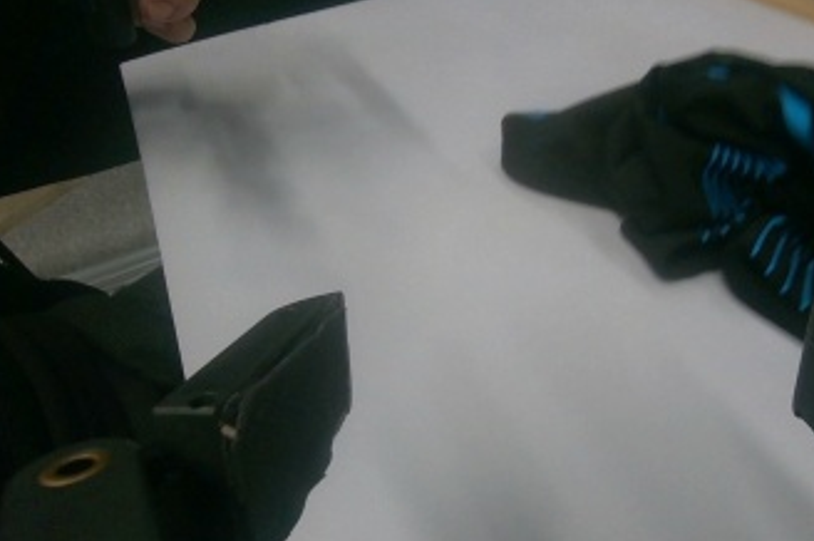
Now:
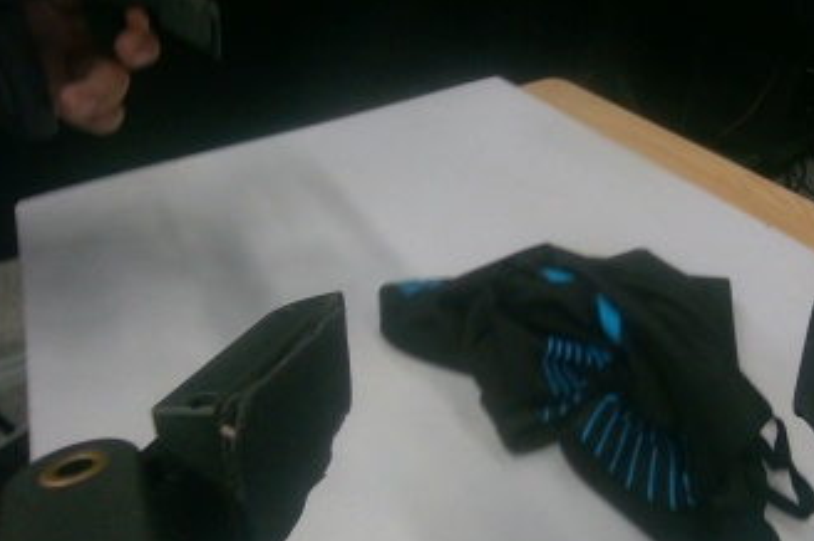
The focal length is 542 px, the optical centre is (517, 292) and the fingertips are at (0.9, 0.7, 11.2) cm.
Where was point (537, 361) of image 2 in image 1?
[696, 175]
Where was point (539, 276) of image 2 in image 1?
[703, 77]
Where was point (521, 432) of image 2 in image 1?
[675, 255]
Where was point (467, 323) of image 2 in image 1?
[609, 142]
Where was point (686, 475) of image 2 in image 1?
out of view
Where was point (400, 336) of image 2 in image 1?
[524, 171]
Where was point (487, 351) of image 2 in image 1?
[635, 167]
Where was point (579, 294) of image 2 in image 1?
[754, 89]
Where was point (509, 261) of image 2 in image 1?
[665, 67]
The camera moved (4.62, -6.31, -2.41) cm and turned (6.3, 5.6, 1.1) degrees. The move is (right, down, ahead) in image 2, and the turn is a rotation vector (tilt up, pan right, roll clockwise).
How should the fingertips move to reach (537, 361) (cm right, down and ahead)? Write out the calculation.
Match in image 1: (696, 175)
Lens distortion: small
Without the rotation = (696, 175) rotated by (-6.3, -5.6, -1.1) degrees = (635, 236)
Shift in y = 236 - 361 = -125 px
Pixels from centre = 236 - 292 = -56 px
Depth = (focal length * move down - pixels from centre * move ahead) / shift = (542 * (-6.31) - (-56) * (-2.41)) / (-125) = (-3420.02 - 134.96) / (-125) = -3554.98 / (-125) = 28.4 cm
Right of the camera = (x - centre x) * depth / focal length = (537 - 517) * 28.4 / 542 = 1.0 cm
Down from the camera = (y - centre y) * depth / focal length = (361 - 292) * 28.4 / 542 = 3.6 cm
From the fingertips = (right, down, depth) - fingertips = (1.0, 3.6, 28.4) - (0.9, 0.7, 11.2) = (0.1, 2.9, 17.2) cm
Between the fingers? no
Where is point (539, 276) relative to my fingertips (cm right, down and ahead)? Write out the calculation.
Match in image 1: (703, 77)
Lens distortion: small
Without the rotation = (703, 77) rotated by (-6.3, -5.6, -1.1) degrees = (637, 145)
Shift in y = 145 - 276 = -131 px
Pixels from centre = 145 - 292 = -147 px
Depth = (focal length * move down - pixels from centre * move ahead) / shift = (542 * (-6.31) - (-147) * (-2.41)) / (-131) = (-3420.02 - 354.27) / (-131) = -3774.29 / (-131) = 28.8 cm
Right of the camera = (x - centre x) * depth / focal length = (539 - 517) * 28.8 / 542 = 1.2 cm
Down from the camera = (y - centre y) * depth / focal length = (276 - 292) * 28.8 / 542 = -0.9 cm
From the fingertips = (right, down, depth) - fingertips = (1.2, -0.9, 28.8) - (0.9, 0.7, 11.2) = (0.3, -1.6, 17.6) cm
Between the fingers? no
